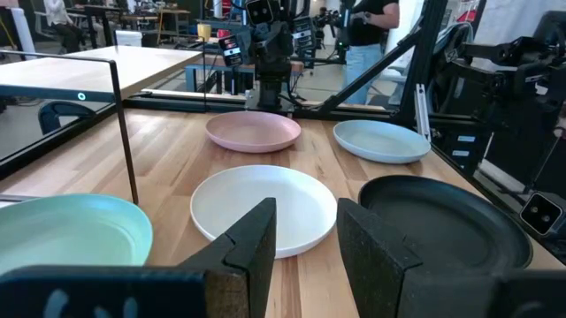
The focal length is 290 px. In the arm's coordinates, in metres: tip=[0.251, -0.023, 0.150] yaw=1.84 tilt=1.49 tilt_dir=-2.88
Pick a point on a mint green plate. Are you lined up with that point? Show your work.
Mint green plate: at (72, 229)
Going straight down, the gripper lands: below the picture
Error right in the picture ≈ -0.241 m
Error up in the picture ≈ 0.166 m
Picture right, in the arm's axes = (cos(yaw), sin(yaw)) = (cos(1.84), sin(1.84)) = (-0.266, 0.964)
Picture up, in the arm's axes = (-sin(yaw), cos(yaw)) = (-0.964, -0.266)
Move = error right * picture right + error up * picture up = -0.241 * (-0.266, 0.964) + 0.166 * (-0.964, -0.266) = (-0.096, -0.276) m
Target = tip + move = (0.251, -0.023) + (-0.096, -0.276) = (0.155, -0.299) m
Distance to move = sqrt((-0.096)^2 + (-0.276)^2) = 0.292 m
Lined up (within 0.02 m)? 0.292 >= 0.02, so no
